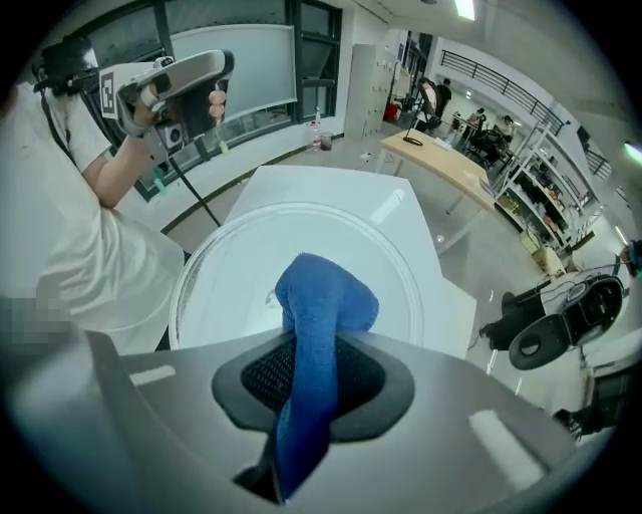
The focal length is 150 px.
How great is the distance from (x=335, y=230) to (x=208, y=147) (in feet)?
7.45

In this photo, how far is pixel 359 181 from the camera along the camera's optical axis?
0.25m

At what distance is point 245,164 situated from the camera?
5.881 feet

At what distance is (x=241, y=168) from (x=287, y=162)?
0.69 metres

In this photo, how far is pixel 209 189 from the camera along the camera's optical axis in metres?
1.61

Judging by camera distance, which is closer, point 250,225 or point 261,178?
point 250,225

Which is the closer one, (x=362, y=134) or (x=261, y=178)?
(x=261, y=178)

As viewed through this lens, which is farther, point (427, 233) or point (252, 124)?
point (252, 124)

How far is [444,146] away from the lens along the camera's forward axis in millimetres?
1072

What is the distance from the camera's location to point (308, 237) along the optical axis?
0.606 ft

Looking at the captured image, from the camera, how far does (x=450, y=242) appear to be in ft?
3.68

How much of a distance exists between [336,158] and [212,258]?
249.2cm

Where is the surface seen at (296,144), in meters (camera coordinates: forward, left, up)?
(2.119, 0.373, 1.741)

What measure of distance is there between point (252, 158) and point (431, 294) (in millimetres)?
2405

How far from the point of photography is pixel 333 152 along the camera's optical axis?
222.8cm

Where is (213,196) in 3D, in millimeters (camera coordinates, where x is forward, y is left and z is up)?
(1669, 1390, 727)

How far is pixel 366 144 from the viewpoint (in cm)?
240.7

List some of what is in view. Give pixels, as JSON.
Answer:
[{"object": "plate", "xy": [225, 264]}, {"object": "blue cloth", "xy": [323, 300]}]
